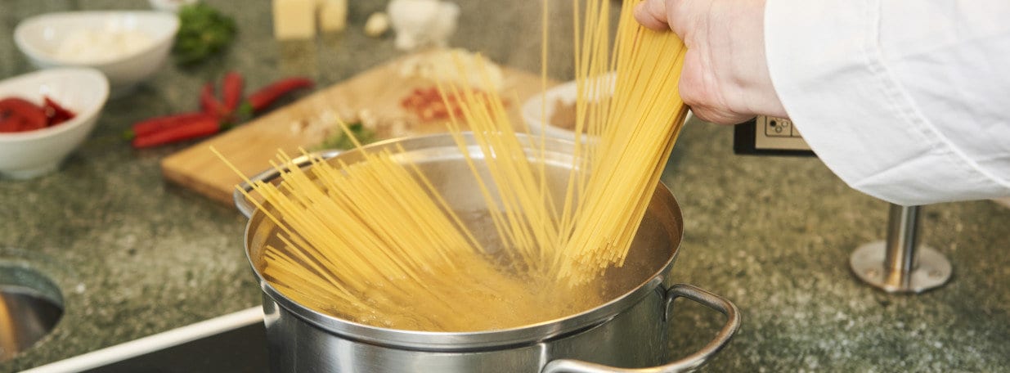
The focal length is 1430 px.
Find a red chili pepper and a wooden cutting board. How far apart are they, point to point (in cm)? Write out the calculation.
Red chili pepper: at (180, 132), depth ≈ 124.0 cm
Wooden cutting board: at (309, 128), depth ≈ 125.4 cm
Difference across the image ≈ 11.0 cm
Depth difference = 125.4 - 124.0 = 1.4 cm
Distance = √(difference across the image² + depth difference²) = √(11.0² + 1.4²) = 11.1 cm
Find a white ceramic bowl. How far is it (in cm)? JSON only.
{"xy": [117, 68], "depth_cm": 130.3}
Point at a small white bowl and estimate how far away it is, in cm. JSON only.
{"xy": [551, 99], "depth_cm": 121.7}
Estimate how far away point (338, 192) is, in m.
0.870
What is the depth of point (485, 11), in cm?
157.9
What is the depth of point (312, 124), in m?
1.259
